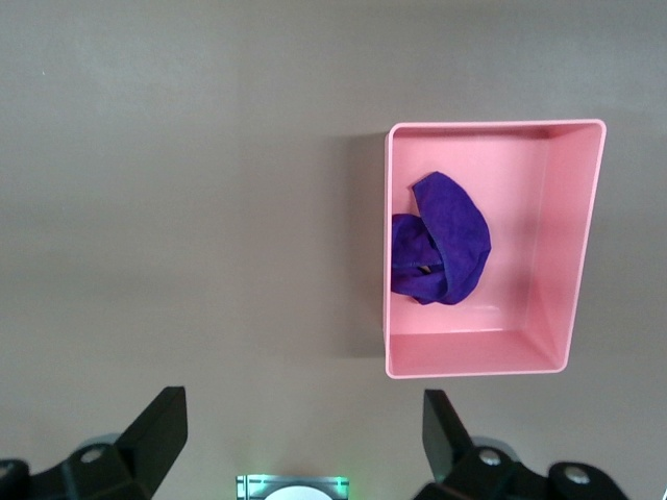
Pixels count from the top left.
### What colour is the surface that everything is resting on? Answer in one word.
Grey

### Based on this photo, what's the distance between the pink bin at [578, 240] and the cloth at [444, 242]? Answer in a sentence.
The segment joining the pink bin at [578, 240] and the cloth at [444, 242] has a length of 16.0 cm.

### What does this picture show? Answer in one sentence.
A pink bin with a crumpled purple cloth inside sits on a plain grey surface, with black gripper parts visible along the bottom edge.

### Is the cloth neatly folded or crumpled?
The cloth is crumpled.

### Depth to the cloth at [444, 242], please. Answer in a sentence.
The cloth at [444, 242] appears at a camera distance of 52.6 cm.

